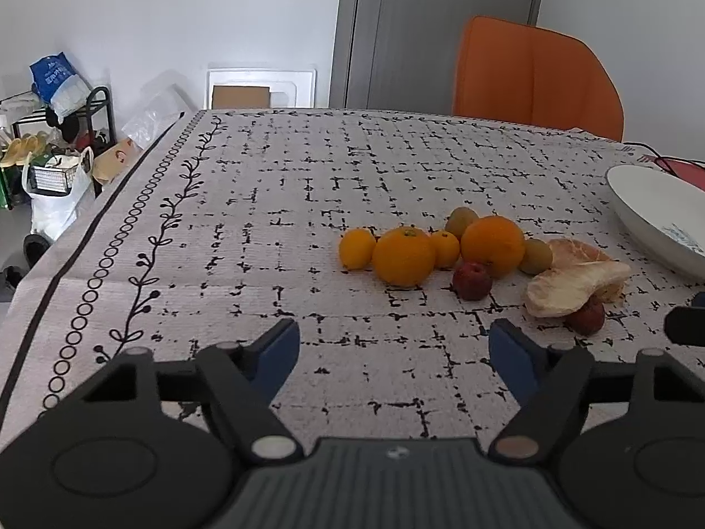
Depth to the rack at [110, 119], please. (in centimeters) 147.0 cm
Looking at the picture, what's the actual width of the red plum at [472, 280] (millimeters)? 25 mm
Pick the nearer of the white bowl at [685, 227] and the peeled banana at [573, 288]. the peeled banana
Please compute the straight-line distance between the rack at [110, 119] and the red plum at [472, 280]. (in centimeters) 186.7 cm
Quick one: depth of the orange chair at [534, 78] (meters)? 0.866 m
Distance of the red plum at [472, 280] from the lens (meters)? 0.247 m
